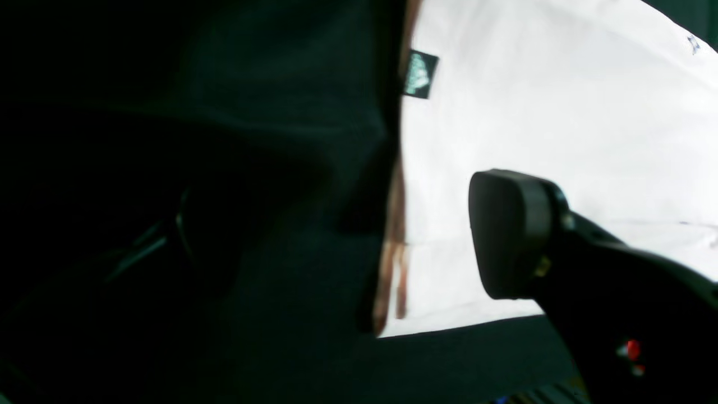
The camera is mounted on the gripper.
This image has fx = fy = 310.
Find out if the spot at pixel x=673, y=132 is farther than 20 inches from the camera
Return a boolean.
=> false
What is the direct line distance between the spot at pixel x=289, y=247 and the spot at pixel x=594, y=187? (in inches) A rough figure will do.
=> 8 inches
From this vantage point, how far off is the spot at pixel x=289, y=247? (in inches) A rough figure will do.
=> 6 inches
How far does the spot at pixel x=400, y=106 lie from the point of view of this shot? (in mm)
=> 154 millimetres
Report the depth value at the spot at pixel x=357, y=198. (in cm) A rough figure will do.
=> 16 centimetres
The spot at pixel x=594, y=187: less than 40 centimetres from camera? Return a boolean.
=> true
